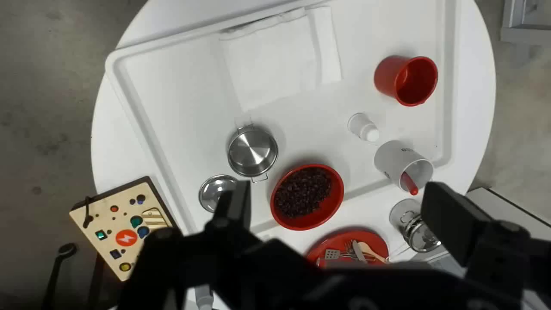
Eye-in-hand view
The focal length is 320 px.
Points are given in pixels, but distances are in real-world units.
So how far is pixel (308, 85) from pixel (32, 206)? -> 50.9 inches
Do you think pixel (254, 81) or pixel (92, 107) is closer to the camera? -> pixel (254, 81)
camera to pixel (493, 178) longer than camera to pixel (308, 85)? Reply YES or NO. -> YES
